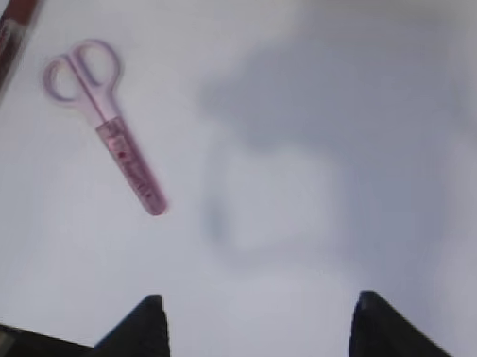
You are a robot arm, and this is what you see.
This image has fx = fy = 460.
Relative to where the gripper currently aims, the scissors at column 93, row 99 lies 4 inches to the left and 0 inches up.
